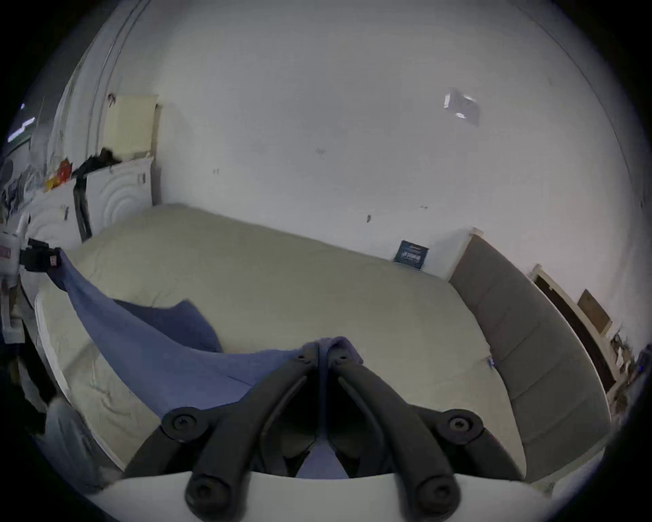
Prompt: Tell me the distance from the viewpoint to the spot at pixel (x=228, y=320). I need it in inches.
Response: 19.4

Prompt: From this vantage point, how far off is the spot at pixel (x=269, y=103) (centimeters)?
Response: 78.7

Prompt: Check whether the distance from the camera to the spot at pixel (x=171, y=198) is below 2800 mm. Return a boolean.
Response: True

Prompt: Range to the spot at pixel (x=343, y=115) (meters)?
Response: 0.785

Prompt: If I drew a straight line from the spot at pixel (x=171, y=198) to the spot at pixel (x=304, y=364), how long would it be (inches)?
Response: 65.7

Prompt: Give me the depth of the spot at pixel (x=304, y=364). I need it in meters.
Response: 0.086

